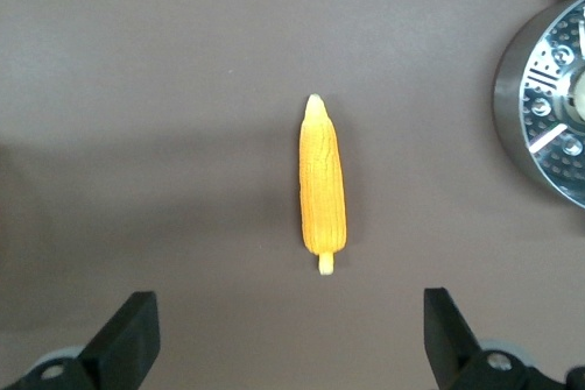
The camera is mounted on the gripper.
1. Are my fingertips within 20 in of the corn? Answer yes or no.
Yes.
